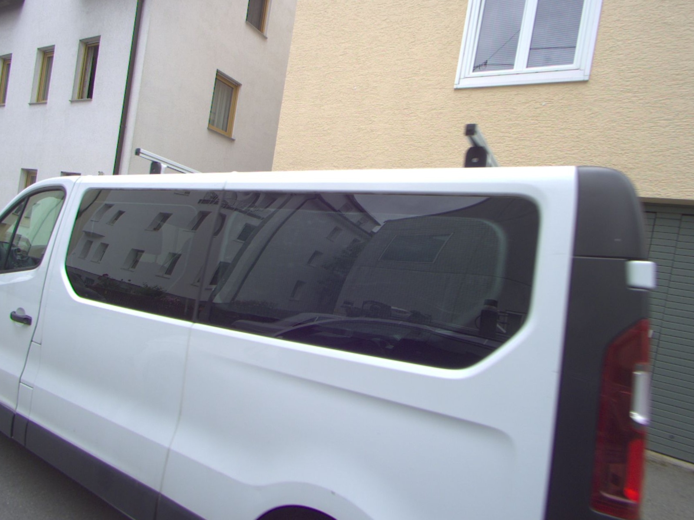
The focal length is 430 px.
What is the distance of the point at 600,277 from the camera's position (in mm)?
1099

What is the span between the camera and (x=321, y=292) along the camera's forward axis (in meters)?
1.77

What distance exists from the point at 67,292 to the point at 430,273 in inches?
80.9

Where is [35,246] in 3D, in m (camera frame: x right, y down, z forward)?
(-1.98, -0.08, 2.64)

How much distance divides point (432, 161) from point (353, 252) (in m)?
0.41

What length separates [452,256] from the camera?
1.34m

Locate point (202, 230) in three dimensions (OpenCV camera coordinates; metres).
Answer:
(-0.66, -0.13, 1.93)

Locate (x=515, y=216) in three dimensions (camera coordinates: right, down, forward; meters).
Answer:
(0.50, -0.12, 1.31)

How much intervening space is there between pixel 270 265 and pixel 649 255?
119cm

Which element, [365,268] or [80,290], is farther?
[80,290]

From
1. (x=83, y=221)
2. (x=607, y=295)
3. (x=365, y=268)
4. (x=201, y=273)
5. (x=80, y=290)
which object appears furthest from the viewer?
(x=83, y=221)

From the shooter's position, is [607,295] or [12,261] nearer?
[607,295]

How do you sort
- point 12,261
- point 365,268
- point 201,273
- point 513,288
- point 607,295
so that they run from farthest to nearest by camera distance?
point 12,261, point 201,273, point 365,268, point 513,288, point 607,295

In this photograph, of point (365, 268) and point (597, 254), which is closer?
point (597, 254)

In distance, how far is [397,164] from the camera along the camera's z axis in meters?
1.40

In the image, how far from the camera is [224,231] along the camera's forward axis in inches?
74.2

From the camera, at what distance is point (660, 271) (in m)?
1.06

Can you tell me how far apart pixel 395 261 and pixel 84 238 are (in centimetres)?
194

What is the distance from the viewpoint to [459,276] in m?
1.33

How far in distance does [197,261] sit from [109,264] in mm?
888

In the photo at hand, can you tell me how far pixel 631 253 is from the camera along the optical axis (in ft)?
3.79

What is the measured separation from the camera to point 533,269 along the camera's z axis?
1.26 metres

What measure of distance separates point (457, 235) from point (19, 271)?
9.81 ft
